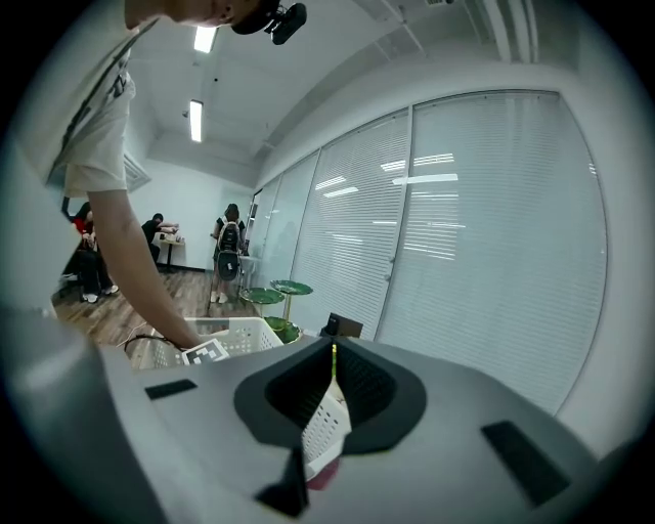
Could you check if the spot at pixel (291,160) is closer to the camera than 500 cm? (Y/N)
Y
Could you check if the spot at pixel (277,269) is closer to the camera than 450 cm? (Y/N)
Y
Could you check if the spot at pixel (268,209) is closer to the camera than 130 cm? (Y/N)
N
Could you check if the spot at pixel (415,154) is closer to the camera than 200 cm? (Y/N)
Y
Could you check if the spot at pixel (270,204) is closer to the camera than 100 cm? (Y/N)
N
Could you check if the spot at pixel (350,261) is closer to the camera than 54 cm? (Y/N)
N
